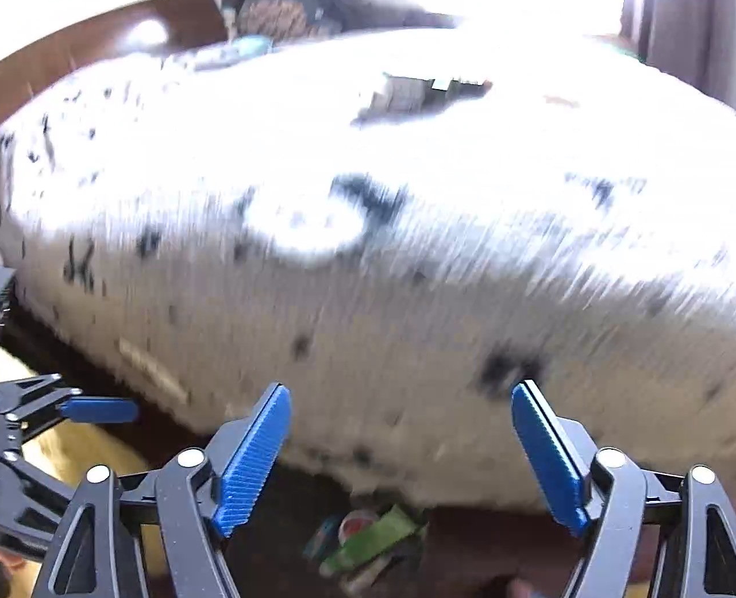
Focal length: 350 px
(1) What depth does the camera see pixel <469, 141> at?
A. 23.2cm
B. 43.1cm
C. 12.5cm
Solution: A
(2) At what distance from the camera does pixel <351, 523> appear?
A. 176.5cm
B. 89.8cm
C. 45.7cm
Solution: C
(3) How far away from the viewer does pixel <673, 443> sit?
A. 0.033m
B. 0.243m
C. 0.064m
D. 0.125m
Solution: D
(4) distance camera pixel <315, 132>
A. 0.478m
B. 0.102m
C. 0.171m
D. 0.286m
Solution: D
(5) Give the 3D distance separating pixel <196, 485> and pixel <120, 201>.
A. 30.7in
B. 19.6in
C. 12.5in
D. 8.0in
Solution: C
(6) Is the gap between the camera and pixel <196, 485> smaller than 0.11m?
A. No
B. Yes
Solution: B
